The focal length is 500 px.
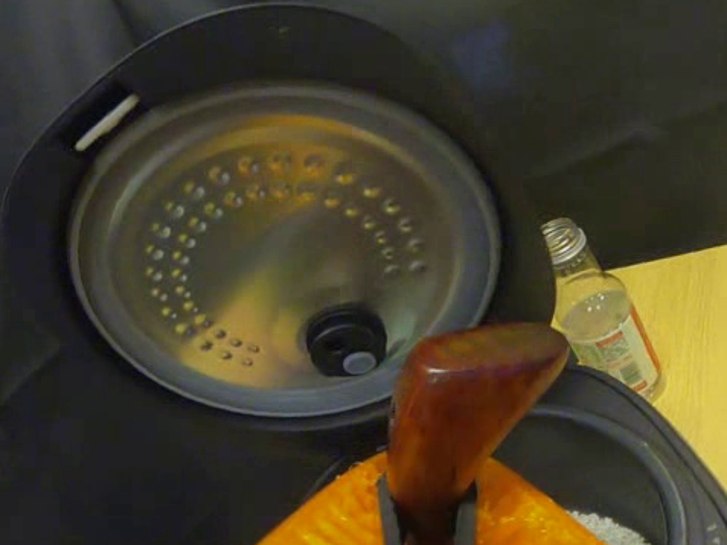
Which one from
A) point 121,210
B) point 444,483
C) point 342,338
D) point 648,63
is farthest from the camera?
point 648,63

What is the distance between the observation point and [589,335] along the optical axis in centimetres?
34.7

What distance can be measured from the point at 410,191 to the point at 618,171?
1.466 ft

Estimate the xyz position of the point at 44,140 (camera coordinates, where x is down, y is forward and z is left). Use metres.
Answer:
(-0.055, 0.157, 0.128)

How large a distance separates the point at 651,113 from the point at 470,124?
0.432 m

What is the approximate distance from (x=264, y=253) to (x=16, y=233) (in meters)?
0.120

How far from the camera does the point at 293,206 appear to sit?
21.2 cm

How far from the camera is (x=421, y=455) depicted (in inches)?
3.76

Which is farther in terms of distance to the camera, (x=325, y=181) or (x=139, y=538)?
(x=139, y=538)

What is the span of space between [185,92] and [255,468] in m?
0.798

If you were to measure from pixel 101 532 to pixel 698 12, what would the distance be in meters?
1.156

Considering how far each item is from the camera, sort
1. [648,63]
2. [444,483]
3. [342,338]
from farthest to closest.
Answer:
[648,63]
[342,338]
[444,483]

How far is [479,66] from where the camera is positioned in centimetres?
53.6

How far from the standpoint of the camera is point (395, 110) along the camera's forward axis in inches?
7.08

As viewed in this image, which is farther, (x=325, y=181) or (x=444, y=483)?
(x=325, y=181)

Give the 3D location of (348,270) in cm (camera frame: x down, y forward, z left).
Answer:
(-0.1, 23.6, 0.7)

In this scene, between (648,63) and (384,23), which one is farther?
(384,23)

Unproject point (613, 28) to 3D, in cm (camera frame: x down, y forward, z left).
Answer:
(-30.9, 43.1, -27.0)

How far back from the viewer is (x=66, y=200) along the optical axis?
18.1 centimetres

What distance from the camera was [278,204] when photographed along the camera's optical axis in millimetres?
210

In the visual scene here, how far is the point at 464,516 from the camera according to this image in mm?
97

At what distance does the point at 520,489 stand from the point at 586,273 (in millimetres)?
265

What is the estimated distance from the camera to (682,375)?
1.186 feet
